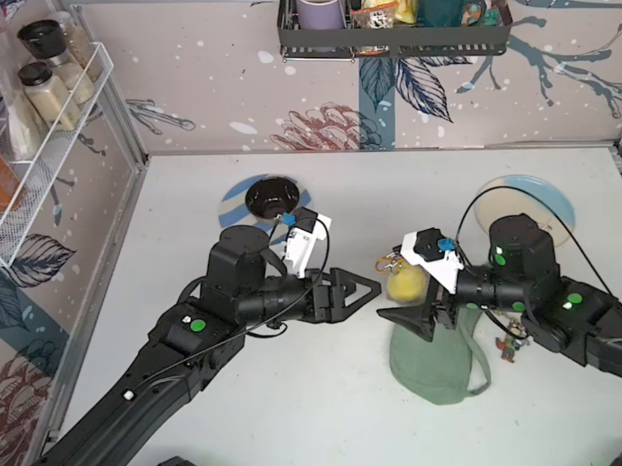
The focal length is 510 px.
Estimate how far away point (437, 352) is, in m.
0.890
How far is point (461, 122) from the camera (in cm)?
124.6
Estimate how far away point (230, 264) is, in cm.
55.5
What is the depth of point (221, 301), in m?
0.579
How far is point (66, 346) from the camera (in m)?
0.979
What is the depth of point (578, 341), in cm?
55.4
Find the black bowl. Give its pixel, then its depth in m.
(266, 192), 1.076 m
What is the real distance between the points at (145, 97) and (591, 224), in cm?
101.9
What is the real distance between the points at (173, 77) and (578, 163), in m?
0.940
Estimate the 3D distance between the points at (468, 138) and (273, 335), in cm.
78.9
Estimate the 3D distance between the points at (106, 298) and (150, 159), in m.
0.383
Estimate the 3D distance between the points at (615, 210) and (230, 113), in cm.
89.4
